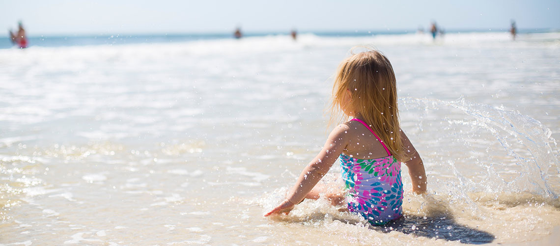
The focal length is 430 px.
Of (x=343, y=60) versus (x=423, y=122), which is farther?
(x=423, y=122)

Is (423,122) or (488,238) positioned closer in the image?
(488,238)

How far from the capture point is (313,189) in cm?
291

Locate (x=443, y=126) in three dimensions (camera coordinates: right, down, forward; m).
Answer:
(1.95, 0.05, 5.18)

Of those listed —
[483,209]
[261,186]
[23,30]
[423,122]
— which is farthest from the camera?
[23,30]

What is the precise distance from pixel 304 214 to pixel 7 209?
7.06 ft

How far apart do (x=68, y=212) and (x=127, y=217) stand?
1.51ft

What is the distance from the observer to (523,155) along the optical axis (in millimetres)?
3977

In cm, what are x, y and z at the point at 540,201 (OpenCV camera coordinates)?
(170, 51, 282)

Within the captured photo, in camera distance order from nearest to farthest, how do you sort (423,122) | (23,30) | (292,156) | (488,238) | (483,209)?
(488,238), (483,209), (292,156), (423,122), (23,30)

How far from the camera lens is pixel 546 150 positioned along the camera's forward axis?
323 cm

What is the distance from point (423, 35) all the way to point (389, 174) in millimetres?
41809

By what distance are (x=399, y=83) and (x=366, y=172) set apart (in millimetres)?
6835

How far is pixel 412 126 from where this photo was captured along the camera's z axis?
5277 millimetres

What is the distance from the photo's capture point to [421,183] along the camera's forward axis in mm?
2955

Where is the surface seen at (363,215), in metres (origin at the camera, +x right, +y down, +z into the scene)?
(0.51, 0.56, 2.63)

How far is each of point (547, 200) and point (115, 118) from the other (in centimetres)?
558

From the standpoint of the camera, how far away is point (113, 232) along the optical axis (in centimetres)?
275

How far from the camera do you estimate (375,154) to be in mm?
2510

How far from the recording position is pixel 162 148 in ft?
15.8

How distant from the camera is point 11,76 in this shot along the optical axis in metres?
12.3

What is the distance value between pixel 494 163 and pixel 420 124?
1.56 meters

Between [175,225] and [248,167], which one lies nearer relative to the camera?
[175,225]
